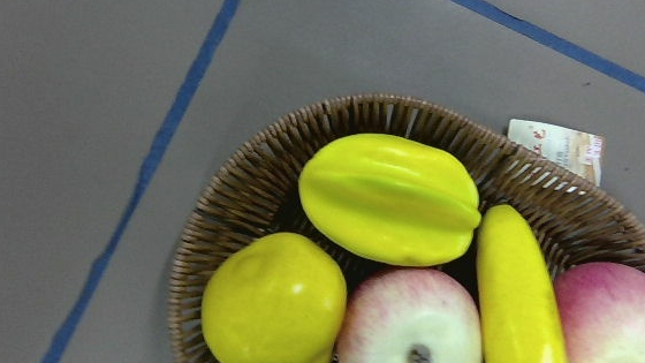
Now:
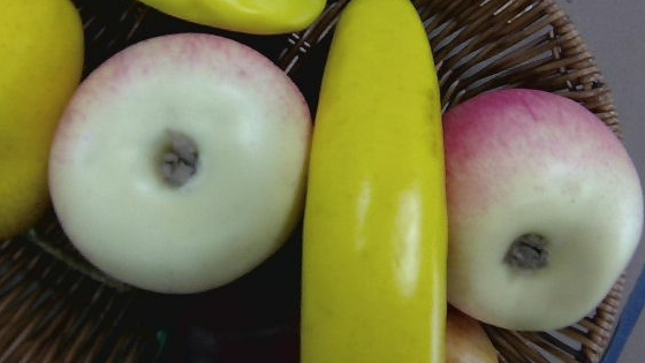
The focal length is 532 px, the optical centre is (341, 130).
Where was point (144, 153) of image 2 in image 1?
[404, 358]
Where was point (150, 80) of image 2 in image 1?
[400, 317]
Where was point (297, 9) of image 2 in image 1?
[459, 245]
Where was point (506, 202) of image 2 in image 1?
[603, 356]
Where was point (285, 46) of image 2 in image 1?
hidden
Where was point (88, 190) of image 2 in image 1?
out of view
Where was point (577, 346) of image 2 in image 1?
out of view
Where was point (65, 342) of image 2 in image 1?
out of view
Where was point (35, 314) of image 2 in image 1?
out of view
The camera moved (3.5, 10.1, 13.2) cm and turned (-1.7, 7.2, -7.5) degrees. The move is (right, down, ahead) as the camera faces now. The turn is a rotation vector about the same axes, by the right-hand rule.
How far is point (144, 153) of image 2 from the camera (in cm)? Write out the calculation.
In image 1: (404, 358)
Lens distortion: small
Corrected for the turn = (404, 358) rotated by (1.7, -7.2, 7.5) degrees = (308, 341)
Shift in y = 341 - 153 = 188 px
Pixels from centre = 341 - 130 = 211 px
Depth = (focal length × move down - pixels from centre × move ahead) / shift = (532 × 10.1 - 211 × 13.2) / 188 = (5373.2 - 2785.2) / 188 = 2588 / 188 = 13.8 cm
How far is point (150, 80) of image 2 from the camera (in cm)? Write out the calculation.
In image 1: (400, 317)
Lens distortion: small
Corrected for the turn = (400, 317) rotated by (1.7, -7.2, 7.5) degrees = (309, 301)
Shift in y = 301 - 80 = 221 px
Pixels from centre = 301 - 130 = 171 px
Depth = (focal length × move down - pixels from centre × move ahead) / shift = (532 × 10.1 - 171 × 13.2) / 221 = (5373.2 - 2257.2) / 221 = 3116 / 221 = 14.1 cm
